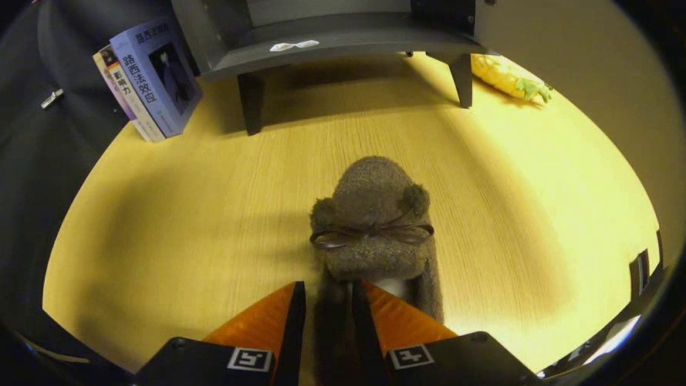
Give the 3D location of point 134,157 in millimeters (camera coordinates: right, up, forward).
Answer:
(-393, 75, 356)

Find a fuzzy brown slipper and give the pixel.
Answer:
(373, 221)

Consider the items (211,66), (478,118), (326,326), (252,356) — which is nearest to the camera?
(252,356)

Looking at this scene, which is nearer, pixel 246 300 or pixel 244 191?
pixel 246 300

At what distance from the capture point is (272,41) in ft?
0.945

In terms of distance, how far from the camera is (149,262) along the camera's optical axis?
221mm

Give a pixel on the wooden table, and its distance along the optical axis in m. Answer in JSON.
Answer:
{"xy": [174, 236], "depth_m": 0.244}

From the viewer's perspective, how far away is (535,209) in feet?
0.791

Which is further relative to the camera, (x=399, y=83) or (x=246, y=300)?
(x=399, y=83)

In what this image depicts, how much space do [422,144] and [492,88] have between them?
11.19 inches

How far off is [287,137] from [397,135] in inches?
5.85

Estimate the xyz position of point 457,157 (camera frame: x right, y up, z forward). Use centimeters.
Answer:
(14.6, 5.1, 29.5)

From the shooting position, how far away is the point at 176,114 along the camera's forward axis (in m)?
0.370

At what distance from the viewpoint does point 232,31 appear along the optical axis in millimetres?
296

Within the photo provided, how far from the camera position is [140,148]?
372 mm

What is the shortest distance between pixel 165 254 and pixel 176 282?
0.145ft

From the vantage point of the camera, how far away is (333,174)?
11.34 inches

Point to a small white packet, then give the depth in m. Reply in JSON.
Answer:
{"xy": [286, 45], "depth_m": 0.262}

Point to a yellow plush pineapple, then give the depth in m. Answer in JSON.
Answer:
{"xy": [509, 78], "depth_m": 0.322}

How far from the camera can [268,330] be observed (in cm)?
9.4

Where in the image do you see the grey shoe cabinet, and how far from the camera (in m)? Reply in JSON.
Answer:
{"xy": [320, 12], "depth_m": 0.430}

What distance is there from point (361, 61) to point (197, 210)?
0.470 metres
